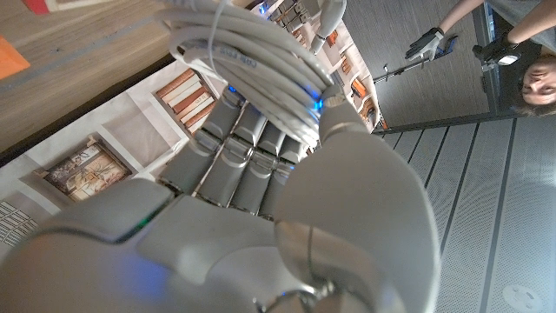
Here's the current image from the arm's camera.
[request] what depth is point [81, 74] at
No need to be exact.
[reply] Roughly 0.39 metres from the viewpoint.
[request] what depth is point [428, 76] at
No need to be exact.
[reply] Roughly 1.60 metres from the viewpoint.
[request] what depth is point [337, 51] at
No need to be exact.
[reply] Roughly 0.93 metres from the viewpoint.
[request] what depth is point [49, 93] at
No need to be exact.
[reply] Roughly 0.37 metres from the viewpoint.
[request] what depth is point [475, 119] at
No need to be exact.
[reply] Roughly 1.57 metres from the viewpoint.
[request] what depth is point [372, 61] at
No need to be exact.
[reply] Roughly 1.82 metres from the viewpoint.
